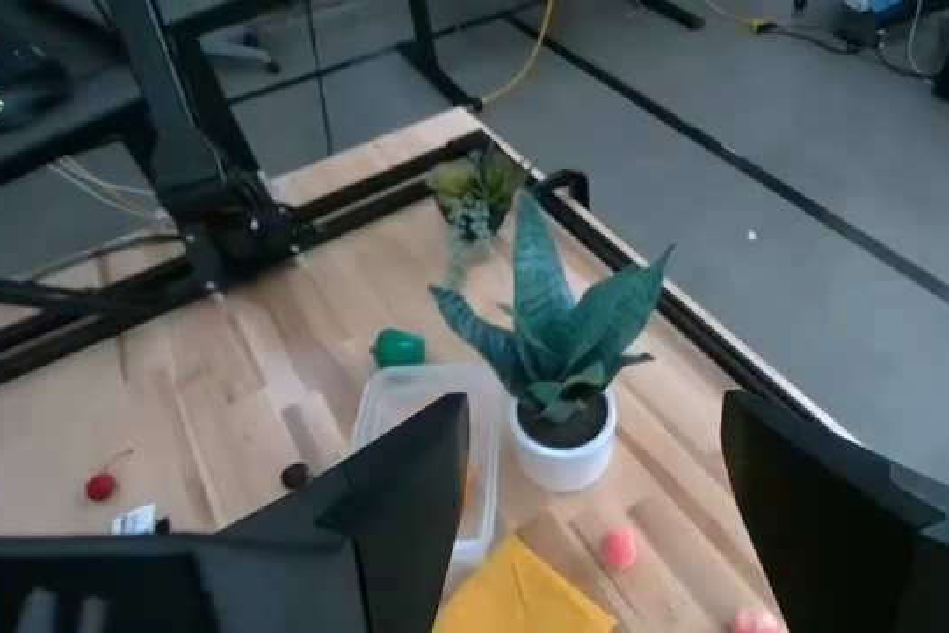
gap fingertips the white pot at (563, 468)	39.7 centimeters
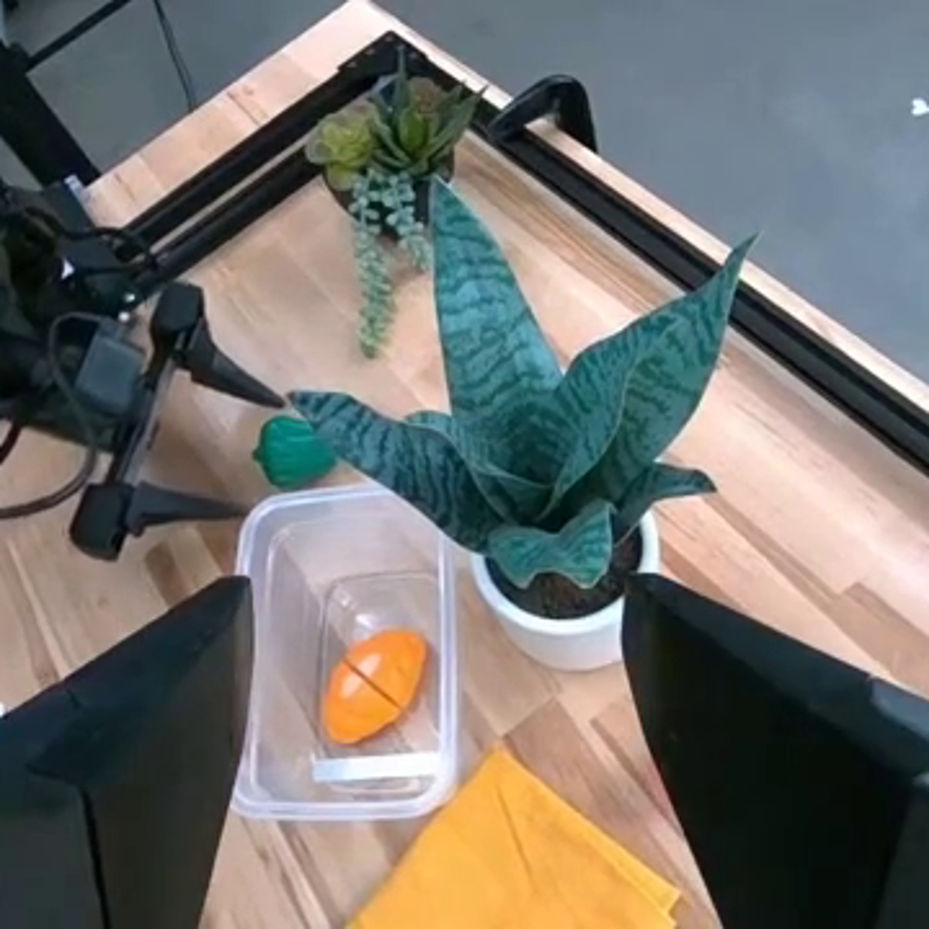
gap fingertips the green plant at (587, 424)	23.9 centimeters
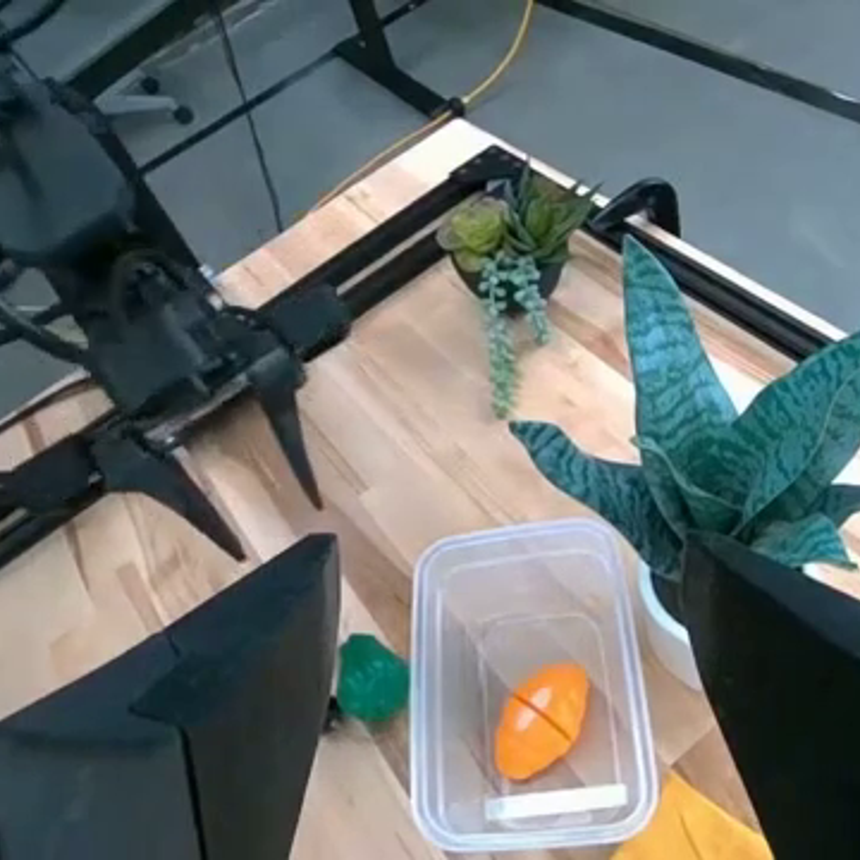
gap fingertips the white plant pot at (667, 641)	35.8 centimeters
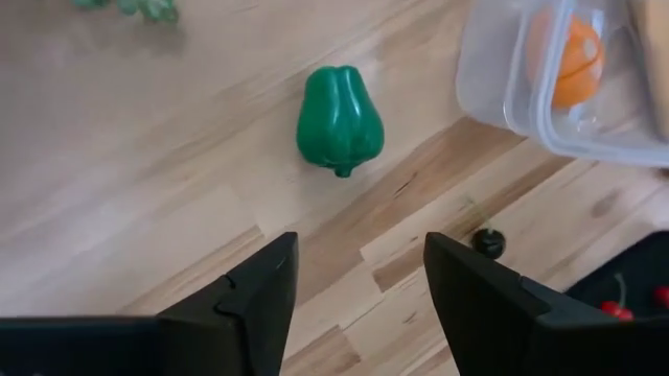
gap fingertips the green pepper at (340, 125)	7.9 centimeters
